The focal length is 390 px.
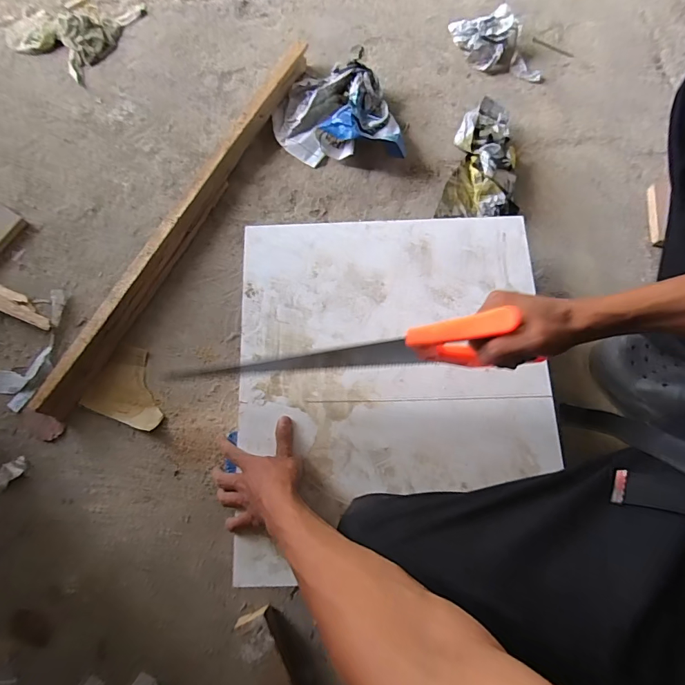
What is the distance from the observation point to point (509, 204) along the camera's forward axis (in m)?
0.66

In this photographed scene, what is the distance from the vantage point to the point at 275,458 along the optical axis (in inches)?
19.03

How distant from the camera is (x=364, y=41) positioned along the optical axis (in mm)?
797

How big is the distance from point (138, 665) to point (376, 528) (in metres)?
0.44

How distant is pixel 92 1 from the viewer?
873mm

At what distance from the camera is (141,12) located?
2.643 ft

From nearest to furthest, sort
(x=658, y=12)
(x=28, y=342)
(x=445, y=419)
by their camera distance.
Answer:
1. (x=445, y=419)
2. (x=28, y=342)
3. (x=658, y=12)

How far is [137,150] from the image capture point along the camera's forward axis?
0.74 metres

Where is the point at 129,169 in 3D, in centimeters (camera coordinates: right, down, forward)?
(-39.9, -32.4, 73.4)

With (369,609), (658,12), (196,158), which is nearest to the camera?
(369,609)

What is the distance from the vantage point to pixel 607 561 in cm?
32.7

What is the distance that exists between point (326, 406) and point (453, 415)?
0.17 m

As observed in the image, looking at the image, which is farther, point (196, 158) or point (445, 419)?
point (196, 158)

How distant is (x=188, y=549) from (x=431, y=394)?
0.42 metres

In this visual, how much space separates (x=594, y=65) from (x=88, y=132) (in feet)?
3.30

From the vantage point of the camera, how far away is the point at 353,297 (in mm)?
570

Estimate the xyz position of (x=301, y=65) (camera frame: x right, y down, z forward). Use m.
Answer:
(-0.081, -0.547, 0.772)

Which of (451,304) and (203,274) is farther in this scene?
(203,274)

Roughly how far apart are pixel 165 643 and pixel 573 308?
67.0 cm

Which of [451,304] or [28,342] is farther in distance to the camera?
[28,342]

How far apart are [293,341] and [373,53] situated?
64.2 centimetres

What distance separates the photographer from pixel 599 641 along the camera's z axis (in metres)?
0.29

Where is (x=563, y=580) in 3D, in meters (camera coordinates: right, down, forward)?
(0.184, 0.197, 0.325)
